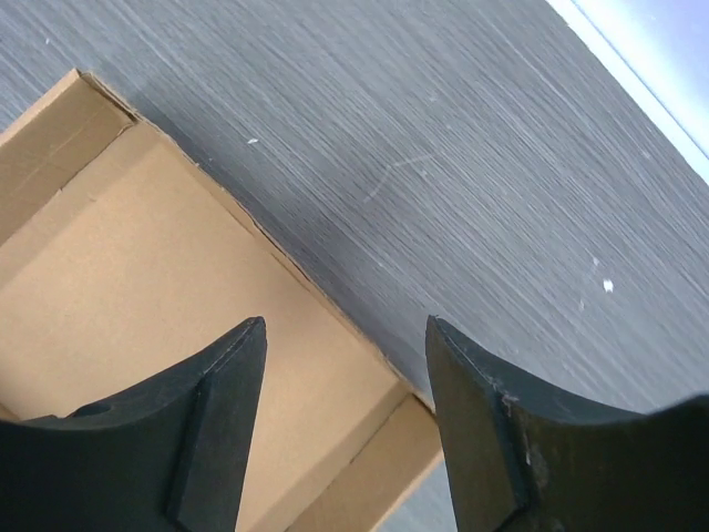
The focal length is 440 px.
Need depth of the point at (362, 154) from the camera.
It's roughly 0.28 metres from the lens.
Estimate depth: the point at (348, 234).
I'd say 0.28 metres.
Of the point at (459, 461) and the point at (704, 125), which has the smaller depth?
Closer: the point at (459, 461)
Give the depth of the point at (233, 255) relative to the camera.
0.27 metres.
Judging from the image, how far is the point at (233, 255) from the point at (345, 57)?
Around 0.14 metres.
What is the Euclidean distance between the point at (348, 234) and the point at (546, 343)?
0.16 metres
